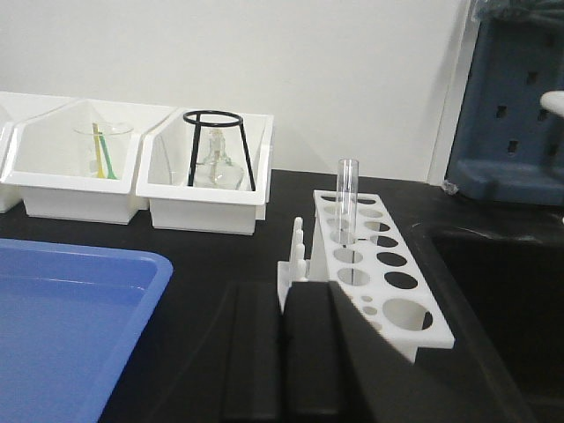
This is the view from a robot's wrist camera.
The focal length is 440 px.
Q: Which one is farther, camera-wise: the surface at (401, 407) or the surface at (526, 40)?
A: The surface at (526, 40).
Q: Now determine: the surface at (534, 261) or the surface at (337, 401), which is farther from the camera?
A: The surface at (534, 261).
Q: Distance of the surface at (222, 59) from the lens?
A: 29.0 inches.
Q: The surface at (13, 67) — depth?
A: 29.6 inches.
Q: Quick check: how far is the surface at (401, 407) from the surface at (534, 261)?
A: 25.6 inches.
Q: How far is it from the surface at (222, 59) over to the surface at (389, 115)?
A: 12.0 inches.
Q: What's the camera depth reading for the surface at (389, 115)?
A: 30.1 inches.
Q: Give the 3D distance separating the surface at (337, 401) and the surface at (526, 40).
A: 30.1 inches.
